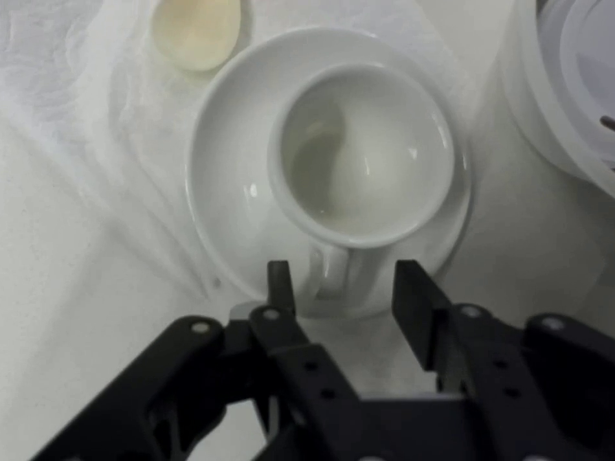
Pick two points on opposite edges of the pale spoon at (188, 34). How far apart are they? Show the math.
True span ≈ 3.7 cm
Edges: (149, 34), (239, 34)
Span in the image = 239 − 149 = 90 px
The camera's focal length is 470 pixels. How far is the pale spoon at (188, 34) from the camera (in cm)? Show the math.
Distance from the camera = focal length × true span / span in the image = 470 × 3.7 / 90 = 19.3 cm
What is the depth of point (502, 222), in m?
0.22
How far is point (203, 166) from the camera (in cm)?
18.7
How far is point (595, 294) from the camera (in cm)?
22.2
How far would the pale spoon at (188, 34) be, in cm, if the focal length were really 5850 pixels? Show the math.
Distance from the camera = focal length × true span / span in the image = 5850 × 3.7 / 90 = 240.5 cm
